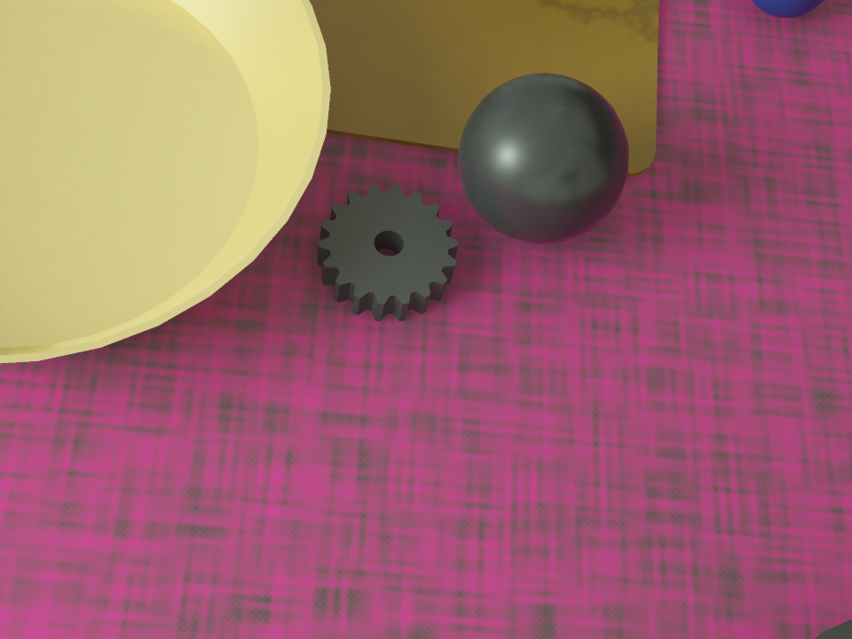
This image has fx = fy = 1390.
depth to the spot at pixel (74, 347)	471 millimetres
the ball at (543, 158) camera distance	511 millimetres
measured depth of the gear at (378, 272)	537 millimetres
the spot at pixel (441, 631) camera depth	488 millimetres
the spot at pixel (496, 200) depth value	524 millimetres
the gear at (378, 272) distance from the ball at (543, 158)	78 millimetres
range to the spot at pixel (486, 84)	601 millimetres
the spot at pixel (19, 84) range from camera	568 millimetres
